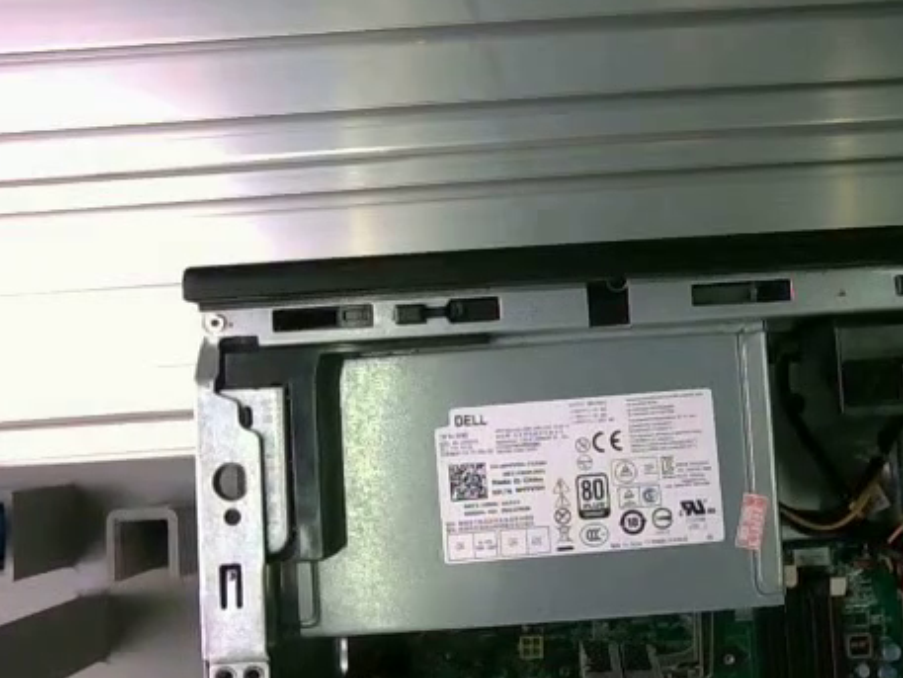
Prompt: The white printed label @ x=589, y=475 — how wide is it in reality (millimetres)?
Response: 42 millimetres

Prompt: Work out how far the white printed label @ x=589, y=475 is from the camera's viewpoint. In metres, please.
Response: I'd say 0.216 metres.

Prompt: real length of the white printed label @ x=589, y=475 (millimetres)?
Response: Approximately 77 millimetres.

